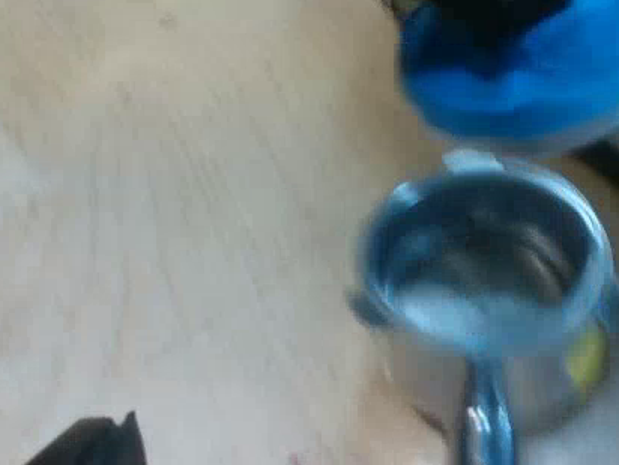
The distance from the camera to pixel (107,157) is 314 mm.
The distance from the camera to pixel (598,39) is 150 mm.
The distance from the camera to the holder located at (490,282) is 235 mm.
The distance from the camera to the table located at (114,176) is 307 mm.
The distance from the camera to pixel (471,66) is 155 mm.
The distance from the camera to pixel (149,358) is 260 mm.
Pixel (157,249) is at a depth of 285 mm.
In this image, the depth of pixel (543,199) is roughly 233 mm.
